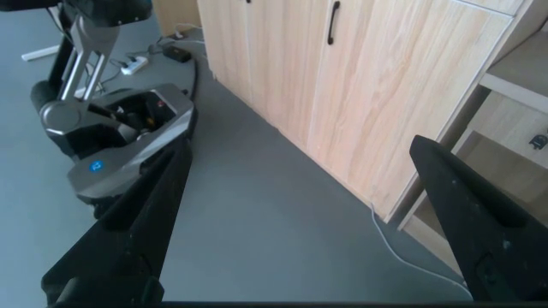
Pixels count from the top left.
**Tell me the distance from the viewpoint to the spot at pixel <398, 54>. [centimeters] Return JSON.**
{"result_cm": 69.6}

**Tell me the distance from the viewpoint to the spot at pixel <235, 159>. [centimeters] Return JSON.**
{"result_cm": 122.5}

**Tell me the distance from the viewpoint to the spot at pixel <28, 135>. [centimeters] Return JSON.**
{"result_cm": 126.9}

